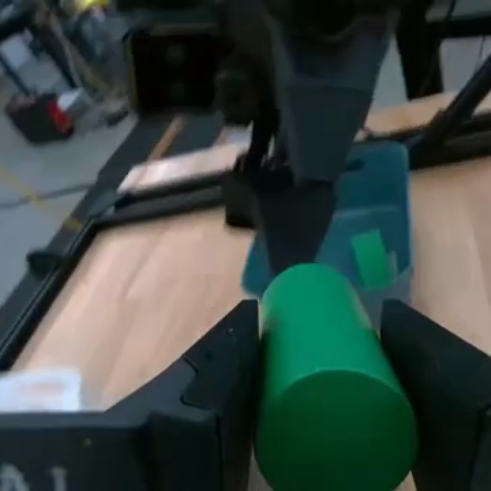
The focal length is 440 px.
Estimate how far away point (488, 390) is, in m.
0.063
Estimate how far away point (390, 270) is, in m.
0.424
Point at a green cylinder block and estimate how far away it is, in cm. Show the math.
Position in the image: (330, 375)
Edge pixels: (263, 377), (396, 377)
Span in pixels = 396 - 263 = 133 px
Real span ~ 2.3 cm
Depth = focal length * real span / span in pixels = 440 * 2.3 / 133 = 7.6 cm
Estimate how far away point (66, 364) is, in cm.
50.1
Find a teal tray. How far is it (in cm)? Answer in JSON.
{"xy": [392, 191], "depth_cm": 48.2}
